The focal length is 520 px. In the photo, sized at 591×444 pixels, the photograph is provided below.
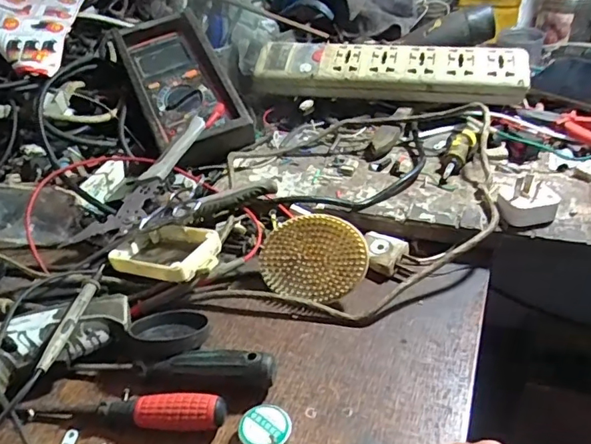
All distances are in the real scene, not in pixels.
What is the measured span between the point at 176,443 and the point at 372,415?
130 millimetres

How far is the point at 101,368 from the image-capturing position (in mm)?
383

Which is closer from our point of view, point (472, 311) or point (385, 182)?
point (472, 311)

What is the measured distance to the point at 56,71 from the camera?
0.60 m

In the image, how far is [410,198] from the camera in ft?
1.72

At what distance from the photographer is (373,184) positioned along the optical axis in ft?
1.80

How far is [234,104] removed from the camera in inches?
23.98

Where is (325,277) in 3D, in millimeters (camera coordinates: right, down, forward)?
(25, 47, 442)

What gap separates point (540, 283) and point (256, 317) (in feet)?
3.35

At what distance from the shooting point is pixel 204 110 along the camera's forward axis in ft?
2.00

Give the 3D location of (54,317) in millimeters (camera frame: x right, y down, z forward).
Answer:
(-177, 70, 383)

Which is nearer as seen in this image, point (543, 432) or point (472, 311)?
point (472, 311)

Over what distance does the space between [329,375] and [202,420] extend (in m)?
0.10

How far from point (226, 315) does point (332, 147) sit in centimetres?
27.4

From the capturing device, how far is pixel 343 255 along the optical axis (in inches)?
17.46

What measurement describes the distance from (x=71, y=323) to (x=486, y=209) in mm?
372

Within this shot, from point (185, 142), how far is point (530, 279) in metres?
0.99

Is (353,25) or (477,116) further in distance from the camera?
(353,25)

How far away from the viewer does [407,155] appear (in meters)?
0.60

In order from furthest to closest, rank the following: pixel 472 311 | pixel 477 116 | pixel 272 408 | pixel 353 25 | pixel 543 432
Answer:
1. pixel 543 432
2. pixel 353 25
3. pixel 477 116
4. pixel 472 311
5. pixel 272 408

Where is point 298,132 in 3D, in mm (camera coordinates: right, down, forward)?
(4, -113, 660)

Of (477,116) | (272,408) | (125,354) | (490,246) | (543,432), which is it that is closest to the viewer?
(272,408)

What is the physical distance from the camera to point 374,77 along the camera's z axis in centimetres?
64.9
